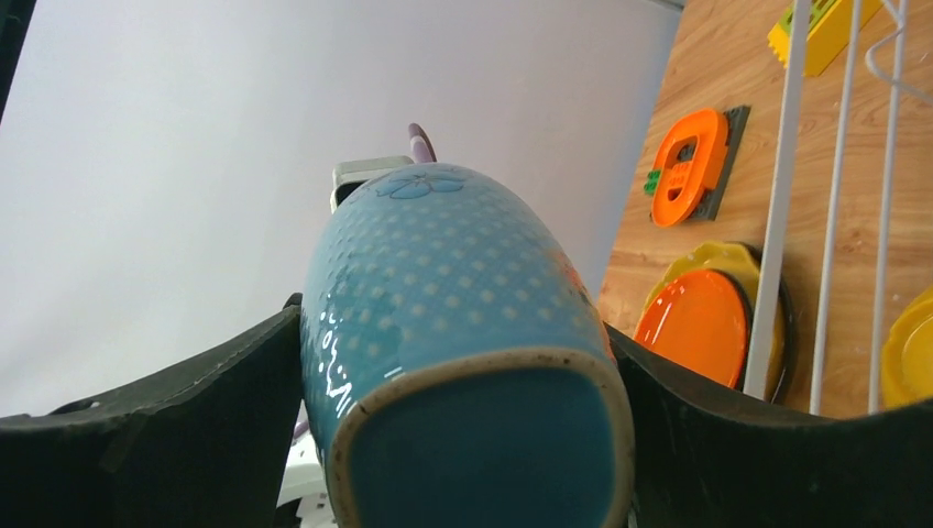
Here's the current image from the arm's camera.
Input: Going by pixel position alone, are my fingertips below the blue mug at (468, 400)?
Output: No
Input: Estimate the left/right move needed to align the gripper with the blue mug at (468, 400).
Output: 0.7 centimetres to the right
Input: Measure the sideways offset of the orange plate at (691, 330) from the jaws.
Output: 21.1 centimetres to the right
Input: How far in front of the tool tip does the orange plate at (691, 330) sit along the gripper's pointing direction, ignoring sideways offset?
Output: Approx. 14.1 centimetres
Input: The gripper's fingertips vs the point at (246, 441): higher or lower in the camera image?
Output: Higher
